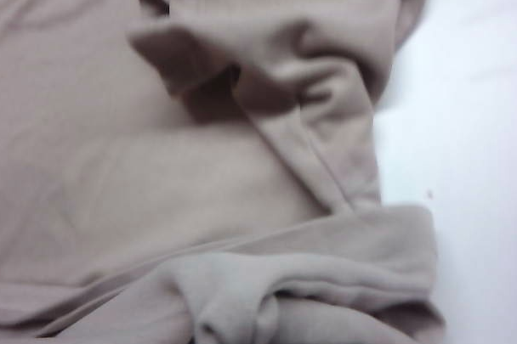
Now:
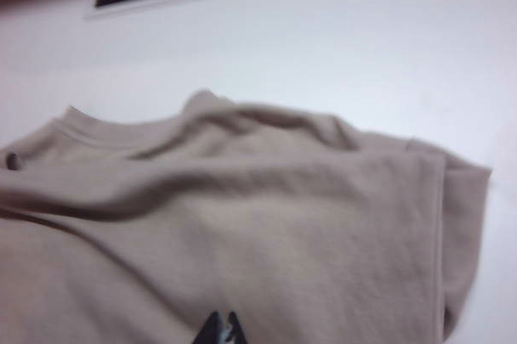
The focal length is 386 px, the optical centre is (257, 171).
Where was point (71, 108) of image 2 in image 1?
out of view
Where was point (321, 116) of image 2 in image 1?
out of view
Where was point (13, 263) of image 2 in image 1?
out of view
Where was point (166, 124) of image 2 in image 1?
out of view
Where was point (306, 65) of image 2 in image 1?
out of view
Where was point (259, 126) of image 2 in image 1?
out of view
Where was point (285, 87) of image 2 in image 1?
out of view
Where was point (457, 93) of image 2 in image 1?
out of view
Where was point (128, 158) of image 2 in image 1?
out of view
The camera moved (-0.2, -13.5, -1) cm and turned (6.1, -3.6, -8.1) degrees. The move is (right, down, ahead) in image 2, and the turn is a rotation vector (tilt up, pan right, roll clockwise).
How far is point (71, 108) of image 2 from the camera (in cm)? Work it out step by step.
In image 1: out of view, so can't triangulate
Depth ≈ 41.2 cm
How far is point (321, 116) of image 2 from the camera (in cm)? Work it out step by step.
In image 1: out of view, so can't triangulate
Depth ≈ 29.5 cm
